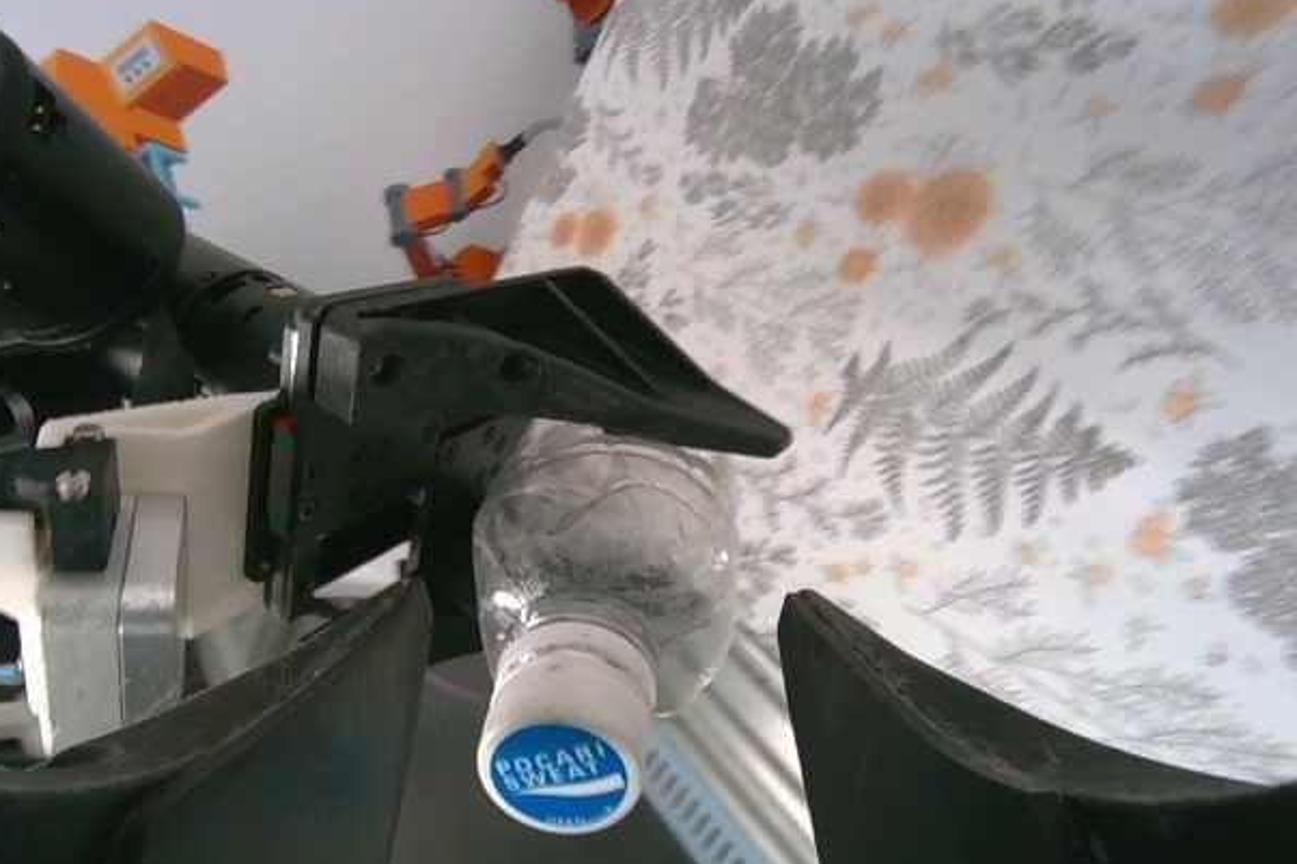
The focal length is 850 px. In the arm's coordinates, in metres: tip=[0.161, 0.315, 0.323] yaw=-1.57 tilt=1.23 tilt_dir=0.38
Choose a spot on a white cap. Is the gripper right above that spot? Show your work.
White cap: pixel (572, 712)
Where the gripper would land: (1136, 636)
Error right in the picture ≈ -0.001 m
Error up in the picture ≈ -0.018 m
Picture right, in the arm's axes = (cos(yaw), sin(yaw)) = (cos(-1.57), sin(-1.57)) = (0.001, -1.000)
Picture up, in the arm's axes = (-sin(yaw), cos(yaw)) = (1.000, 0.001)
Move = error right × picture right + error up × picture up = -0.001 × (0.001, -1.000) + (-0.018) × (1.000, 0.001) = (-0.018, 0.001) m
New position = tip + move = (0.161, 0.315) + (-0.018, 0.001) = (0.143, 0.316) m
Distance to move = √((-0.018)² + 0.001²) = 0.018 m
Lined up (within 0.02 m)? 0.018 < 0.02, so yes
